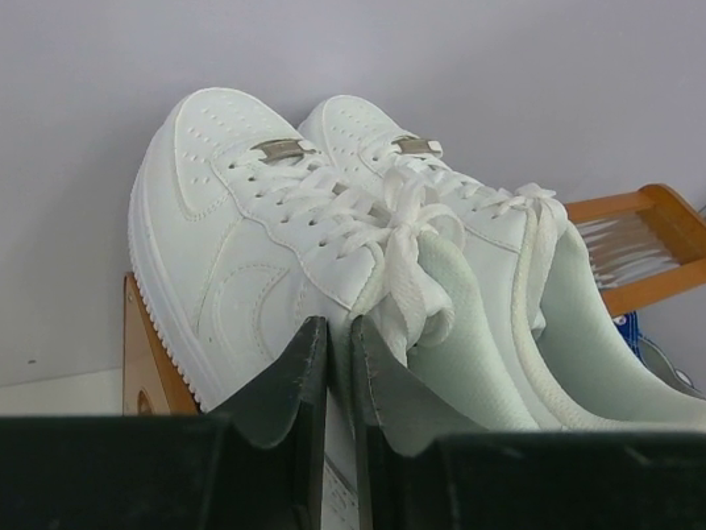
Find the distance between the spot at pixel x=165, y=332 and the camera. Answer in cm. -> 21.3 centimetres
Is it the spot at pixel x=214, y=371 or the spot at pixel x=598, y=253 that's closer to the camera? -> the spot at pixel x=214, y=371
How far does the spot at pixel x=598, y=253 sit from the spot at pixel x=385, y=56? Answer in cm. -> 25.8 centimetres
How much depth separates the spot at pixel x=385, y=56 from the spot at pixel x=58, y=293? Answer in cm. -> 6.4 centimetres
